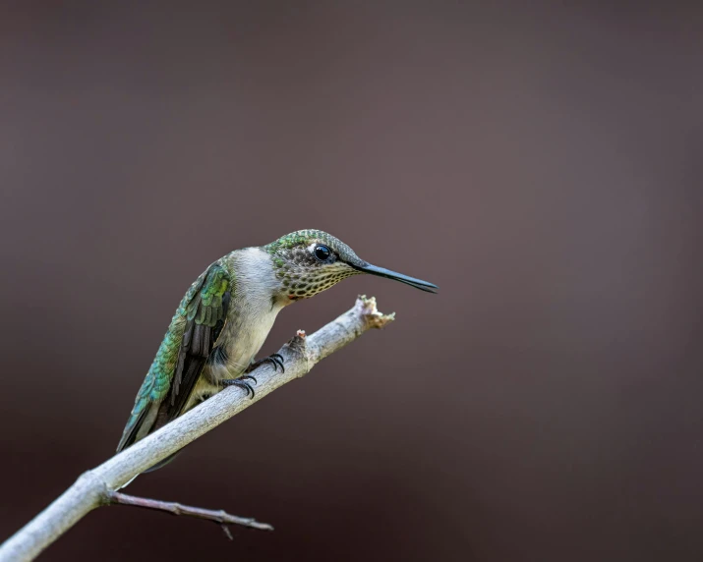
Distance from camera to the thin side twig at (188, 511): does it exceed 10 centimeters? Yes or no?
Yes
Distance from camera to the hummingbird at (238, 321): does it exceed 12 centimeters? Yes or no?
Yes
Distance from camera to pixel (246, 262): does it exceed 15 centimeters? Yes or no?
Yes
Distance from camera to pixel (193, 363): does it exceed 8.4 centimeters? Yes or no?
Yes
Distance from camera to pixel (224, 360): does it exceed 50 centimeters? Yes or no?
No
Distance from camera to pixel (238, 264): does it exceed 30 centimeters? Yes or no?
No
